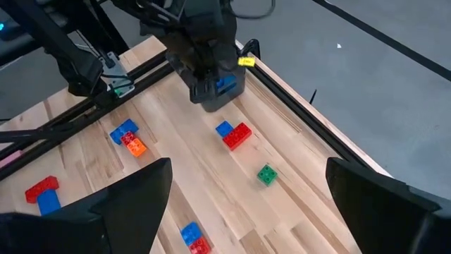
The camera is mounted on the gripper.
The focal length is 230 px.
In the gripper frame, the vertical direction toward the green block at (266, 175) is down.
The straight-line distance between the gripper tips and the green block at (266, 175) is 38 cm.
